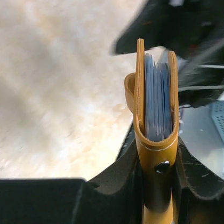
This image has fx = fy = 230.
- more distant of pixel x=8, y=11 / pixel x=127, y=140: pixel x=127, y=140
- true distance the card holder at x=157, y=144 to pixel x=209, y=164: 70.0 centimeters
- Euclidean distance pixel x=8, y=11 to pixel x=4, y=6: 0.6 centimeters
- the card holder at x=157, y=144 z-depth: 8.7 centimeters
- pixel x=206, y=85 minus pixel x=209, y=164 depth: -48.3 centimeters
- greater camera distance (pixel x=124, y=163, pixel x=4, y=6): pixel x=4, y=6
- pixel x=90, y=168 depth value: 33.8 centimeters
